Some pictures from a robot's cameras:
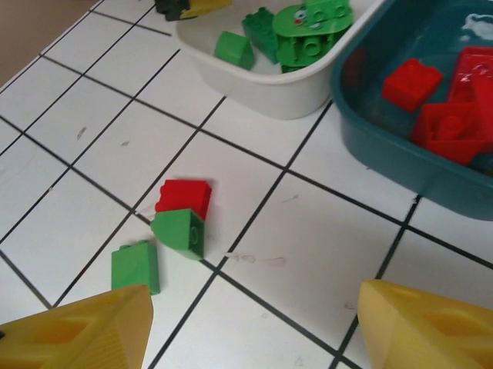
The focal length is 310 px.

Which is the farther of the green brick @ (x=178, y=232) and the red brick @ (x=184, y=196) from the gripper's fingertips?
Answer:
red brick
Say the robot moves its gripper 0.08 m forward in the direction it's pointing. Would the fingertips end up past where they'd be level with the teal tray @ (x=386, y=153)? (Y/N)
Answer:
N
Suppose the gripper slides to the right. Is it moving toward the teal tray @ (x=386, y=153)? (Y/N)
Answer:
Y
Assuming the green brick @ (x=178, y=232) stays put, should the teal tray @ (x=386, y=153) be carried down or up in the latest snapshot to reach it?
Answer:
down
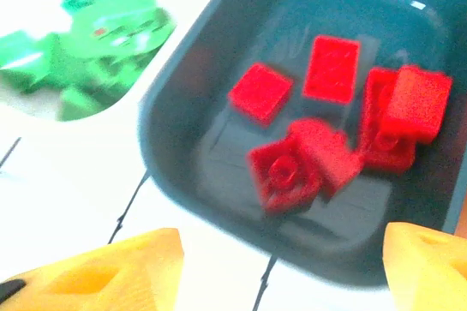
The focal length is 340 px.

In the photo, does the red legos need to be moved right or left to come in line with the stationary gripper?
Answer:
left
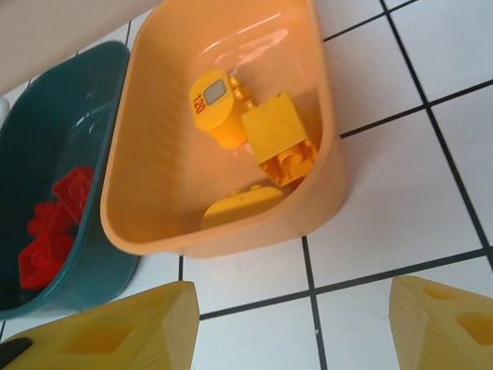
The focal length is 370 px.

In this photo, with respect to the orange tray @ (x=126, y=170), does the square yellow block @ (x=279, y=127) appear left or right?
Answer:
right
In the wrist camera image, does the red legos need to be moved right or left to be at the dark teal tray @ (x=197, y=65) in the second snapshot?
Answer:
left
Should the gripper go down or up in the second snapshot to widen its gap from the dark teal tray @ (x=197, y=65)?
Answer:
down
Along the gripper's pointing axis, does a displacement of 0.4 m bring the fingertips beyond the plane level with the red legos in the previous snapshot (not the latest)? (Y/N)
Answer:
Y
